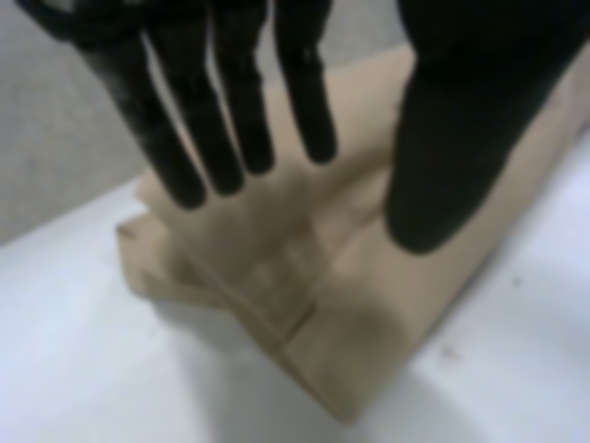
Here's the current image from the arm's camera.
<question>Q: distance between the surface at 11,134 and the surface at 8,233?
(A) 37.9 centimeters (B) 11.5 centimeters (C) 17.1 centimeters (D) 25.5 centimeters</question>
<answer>C</answer>
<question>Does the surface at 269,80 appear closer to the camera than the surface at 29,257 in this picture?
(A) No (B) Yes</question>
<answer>A</answer>
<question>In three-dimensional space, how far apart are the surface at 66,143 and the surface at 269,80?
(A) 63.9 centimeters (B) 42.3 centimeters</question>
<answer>B</answer>
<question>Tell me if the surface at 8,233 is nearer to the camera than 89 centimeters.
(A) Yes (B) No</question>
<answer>A</answer>
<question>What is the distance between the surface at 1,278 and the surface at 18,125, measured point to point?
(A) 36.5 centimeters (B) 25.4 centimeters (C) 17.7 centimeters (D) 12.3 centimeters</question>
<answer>B</answer>
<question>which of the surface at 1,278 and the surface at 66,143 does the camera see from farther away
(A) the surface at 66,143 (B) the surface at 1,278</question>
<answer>A</answer>
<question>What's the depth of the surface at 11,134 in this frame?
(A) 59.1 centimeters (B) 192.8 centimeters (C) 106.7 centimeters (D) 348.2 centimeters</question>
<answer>A</answer>
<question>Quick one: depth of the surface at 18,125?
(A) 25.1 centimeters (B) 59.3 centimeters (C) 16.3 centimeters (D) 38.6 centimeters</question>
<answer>B</answer>
